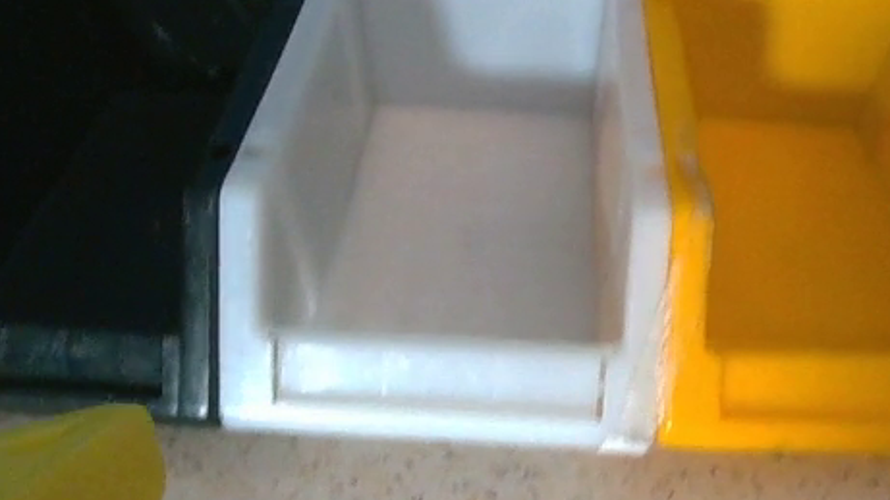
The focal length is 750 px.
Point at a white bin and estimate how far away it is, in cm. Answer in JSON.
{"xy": [446, 221], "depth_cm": 30.0}
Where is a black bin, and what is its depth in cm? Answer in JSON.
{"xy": [78, 114], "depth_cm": 31.8}
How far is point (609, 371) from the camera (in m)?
0.202
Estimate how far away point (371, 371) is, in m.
0.205
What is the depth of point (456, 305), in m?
0.271
